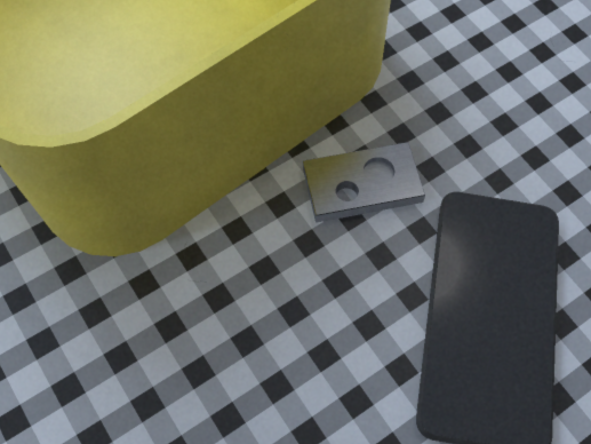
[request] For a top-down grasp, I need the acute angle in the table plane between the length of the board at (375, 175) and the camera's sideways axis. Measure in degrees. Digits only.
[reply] 11
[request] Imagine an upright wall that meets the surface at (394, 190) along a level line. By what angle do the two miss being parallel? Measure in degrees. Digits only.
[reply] 90
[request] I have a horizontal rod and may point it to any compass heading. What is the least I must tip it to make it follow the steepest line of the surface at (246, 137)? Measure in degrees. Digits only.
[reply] 90
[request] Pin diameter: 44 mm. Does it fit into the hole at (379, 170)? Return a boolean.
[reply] false
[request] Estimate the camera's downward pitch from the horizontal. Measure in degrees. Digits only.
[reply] 64
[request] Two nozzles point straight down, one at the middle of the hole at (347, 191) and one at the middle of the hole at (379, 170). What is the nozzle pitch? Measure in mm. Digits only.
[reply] 26
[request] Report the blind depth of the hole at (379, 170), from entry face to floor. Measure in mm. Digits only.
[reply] 5
